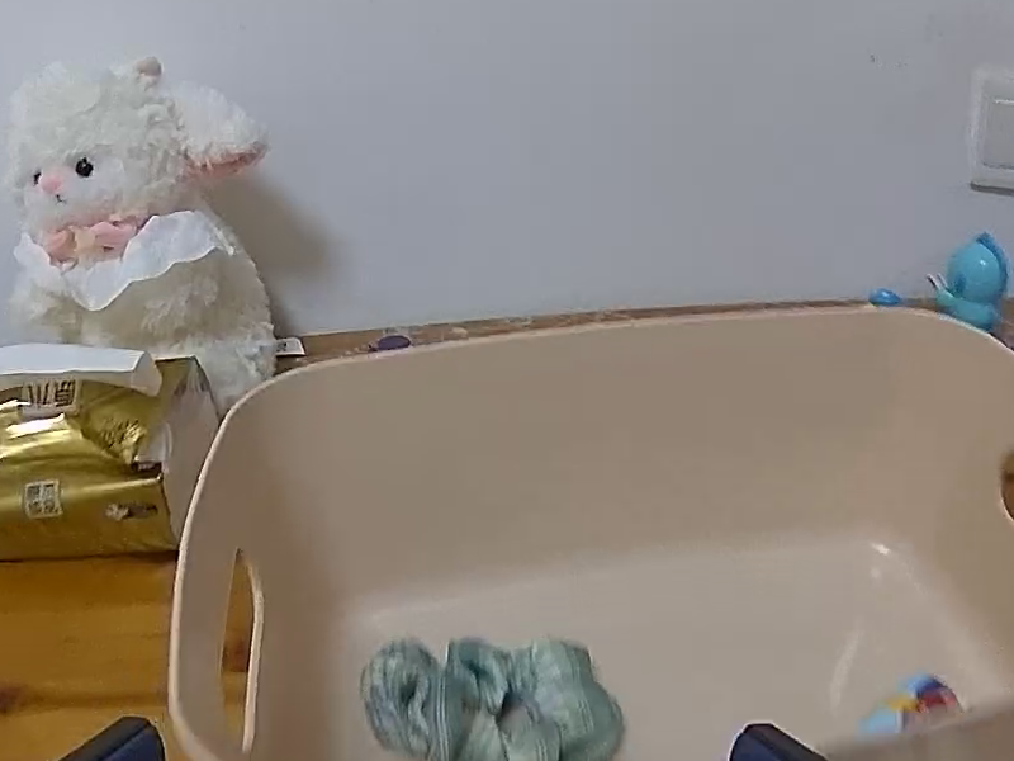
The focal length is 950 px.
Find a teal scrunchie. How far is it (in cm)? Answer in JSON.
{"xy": [508, 717], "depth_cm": 33.1}
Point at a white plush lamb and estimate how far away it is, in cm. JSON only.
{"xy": [121, 253], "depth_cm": 48.8}
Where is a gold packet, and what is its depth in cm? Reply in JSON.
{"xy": [43, 464], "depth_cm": 44.4}
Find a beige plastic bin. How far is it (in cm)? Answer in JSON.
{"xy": [762, 510], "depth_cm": 39.7}
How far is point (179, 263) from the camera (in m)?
0.48
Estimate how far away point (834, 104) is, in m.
0.56
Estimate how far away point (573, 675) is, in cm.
33.9
